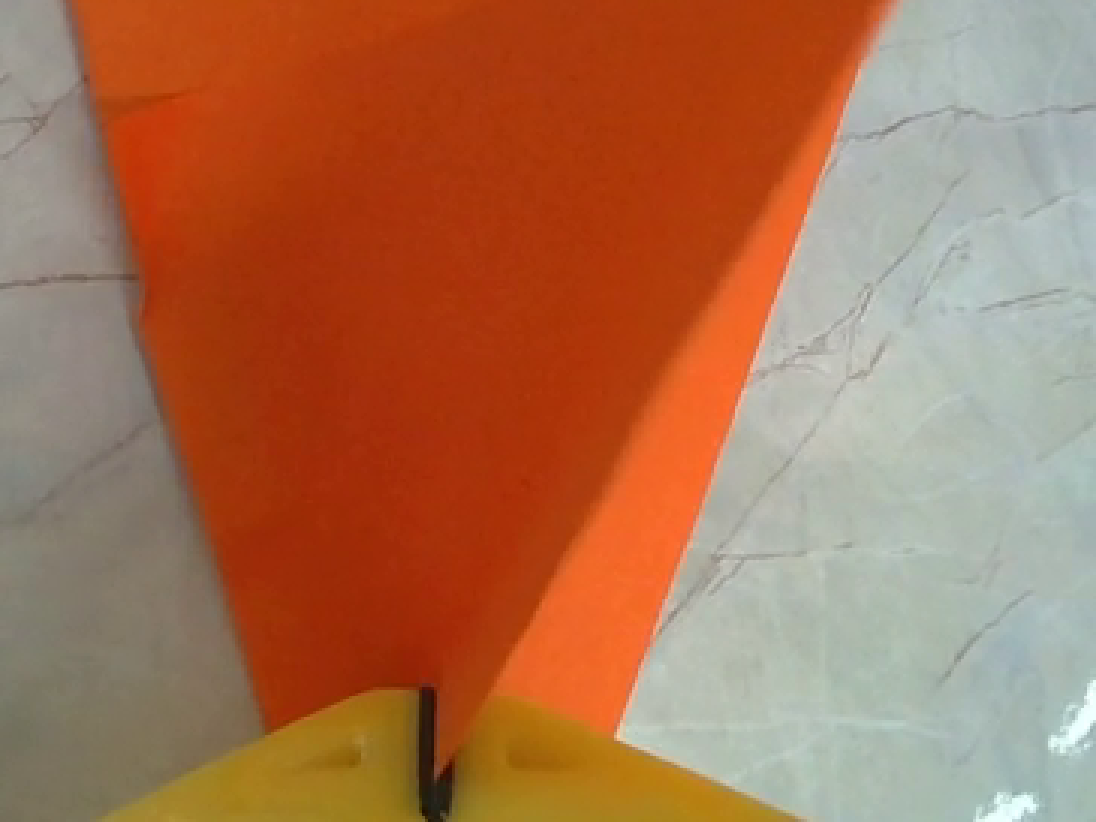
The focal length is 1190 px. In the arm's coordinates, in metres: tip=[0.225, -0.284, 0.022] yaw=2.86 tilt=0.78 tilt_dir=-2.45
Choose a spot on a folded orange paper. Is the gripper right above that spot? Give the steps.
Folded orange paper: pixel (477, 130)
Spot straight below the gripper: (396, 746)
Error right in the picture ~ 0.002 m
Error up in the picture ~ 0.051 m
Picture right, in the arm's axes = (cos(yaw), sin(yaw)) = (cos(2.86), sin(2.86)) = (-0.961, 0.278)
Picture up, in the arm's axes = (-sin(yaw), cos(yaw)) = (-0.278, -0.961)
Move = error right * picture right + error up * picture up = 0.002 * (-0.961, 0.278) + 0.051 * (-0.278, -0.961) = (-0.016, -0.048) m
New position = tip + move = (0.225, -0.284) + (-0.016, -0.048) = (0.209, -0.332) m
Distance to move = sqrt((-0.016)**2 + (-0.048)**2) = 0.051 m
Lined up (within 0.02 m)? 0.051 >= 0.02, so no
